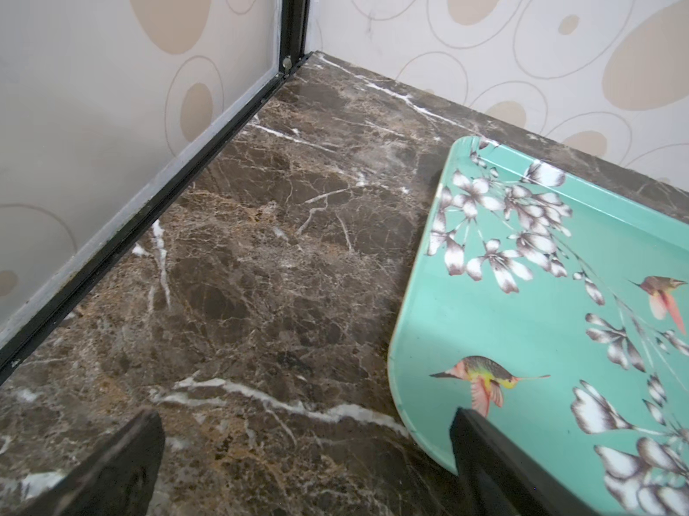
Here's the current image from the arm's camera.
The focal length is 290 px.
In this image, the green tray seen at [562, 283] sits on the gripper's right.
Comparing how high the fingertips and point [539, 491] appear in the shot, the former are higher.
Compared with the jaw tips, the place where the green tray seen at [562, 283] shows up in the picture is higher.
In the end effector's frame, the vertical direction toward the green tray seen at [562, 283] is down.
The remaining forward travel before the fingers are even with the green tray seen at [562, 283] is 5.6 inches.
